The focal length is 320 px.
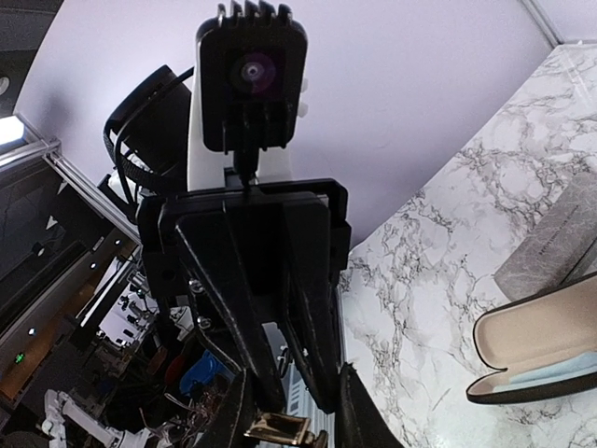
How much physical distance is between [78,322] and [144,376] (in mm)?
985

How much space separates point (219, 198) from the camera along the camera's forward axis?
0.140 metres

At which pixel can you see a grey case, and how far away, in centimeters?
(550,246), 23.4 centimeters

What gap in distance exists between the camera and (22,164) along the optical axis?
1.847 feet

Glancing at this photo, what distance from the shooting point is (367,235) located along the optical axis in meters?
0.708

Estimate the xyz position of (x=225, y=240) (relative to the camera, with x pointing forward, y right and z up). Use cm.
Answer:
(11.6, -2.4, -0.7)

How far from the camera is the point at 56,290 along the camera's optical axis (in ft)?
13.397

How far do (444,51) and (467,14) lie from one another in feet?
0.355

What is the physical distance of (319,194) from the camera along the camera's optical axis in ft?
0.522

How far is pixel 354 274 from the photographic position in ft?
1.968

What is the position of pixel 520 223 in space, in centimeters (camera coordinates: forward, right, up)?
(32.9, 28.5, -0.2)

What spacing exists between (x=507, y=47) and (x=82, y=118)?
99.1cm

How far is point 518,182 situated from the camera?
1.221ft

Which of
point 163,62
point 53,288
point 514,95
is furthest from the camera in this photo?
point 53,288

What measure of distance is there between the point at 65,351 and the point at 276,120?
3742 mm

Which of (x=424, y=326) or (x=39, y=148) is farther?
(x=39, y=148)

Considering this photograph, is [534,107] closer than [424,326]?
No

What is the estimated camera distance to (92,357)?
9.069 feet
